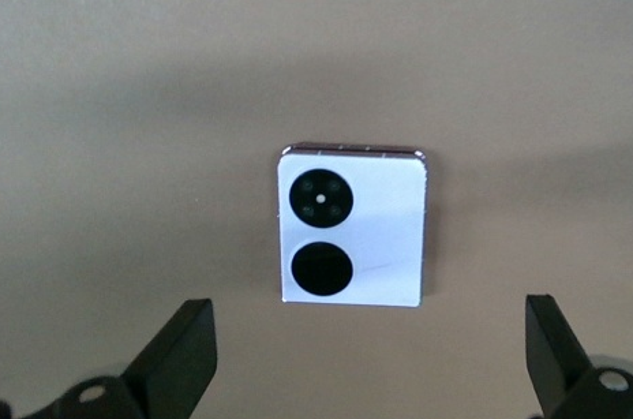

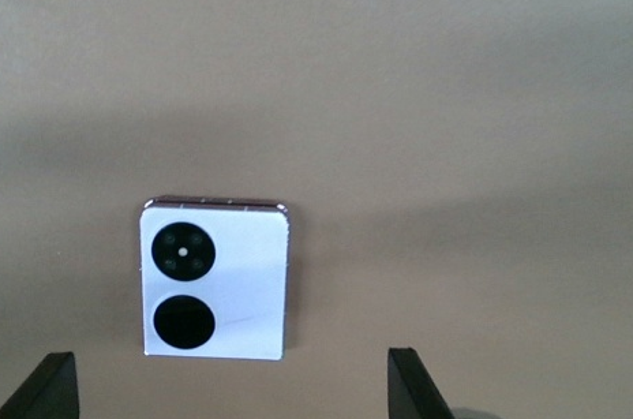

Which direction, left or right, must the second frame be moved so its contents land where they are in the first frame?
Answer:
Right.
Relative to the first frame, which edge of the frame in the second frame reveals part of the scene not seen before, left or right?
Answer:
Right.
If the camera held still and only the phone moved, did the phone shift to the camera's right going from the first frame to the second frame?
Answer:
No.
